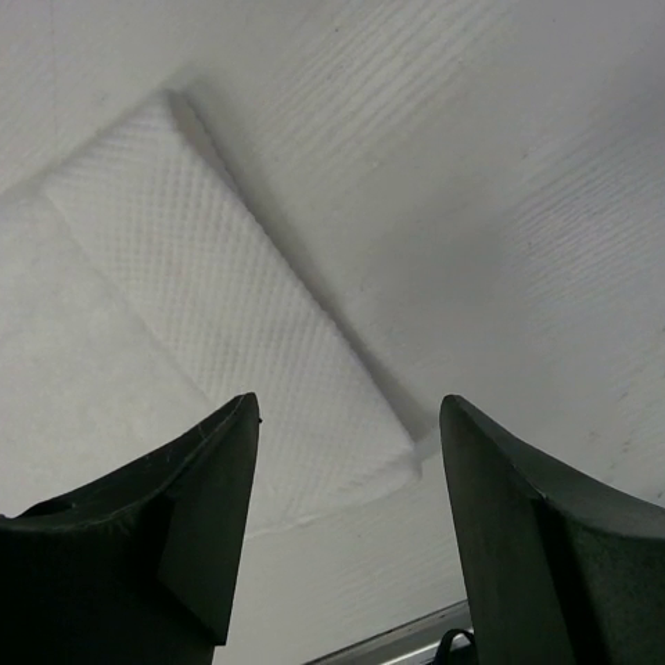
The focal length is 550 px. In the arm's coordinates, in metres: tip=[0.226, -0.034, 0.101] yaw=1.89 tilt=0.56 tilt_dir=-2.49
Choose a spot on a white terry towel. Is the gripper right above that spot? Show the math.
White terry towel: at (87, 317)
Spot straight below the gripper: (392, 311)
Offset right in the picture ≈ -0.147 m
Offset up in the picture ≈ -0.011 m
Picture right, in the arm's axes = (cos(yaw), sin(yaw)) = (cos(1.89), sin(1.89)) = (-0.314, 0.949)
Picture up, in the arm's axes = (-sin(yaw), cos(yaw)) = (-0.949, -0.314)
Move = offset right × picture right + offset up × picture up = -0.147 × (-0.314, 0.949) + (-0.011) × (-0.949, -0.314) = (0.057, -0.136) m
Goal = tip + move = (0.226, -0.034) + (0.057, -0.136) = (0.283, -0.170) m
Distance to move = √(0.057² + (-0.136)²) = 0.147 m
Lined up (within 0.02 m)? 0.147 ≥ 0.02, so no
